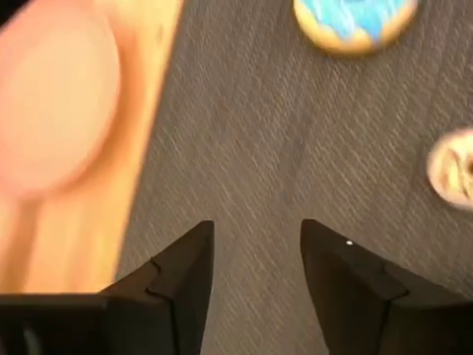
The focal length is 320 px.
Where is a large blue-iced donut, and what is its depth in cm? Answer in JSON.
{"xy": [350, 26], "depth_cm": 20.9}
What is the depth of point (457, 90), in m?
0.216
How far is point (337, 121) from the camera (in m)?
0.235
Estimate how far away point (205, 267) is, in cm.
8.7
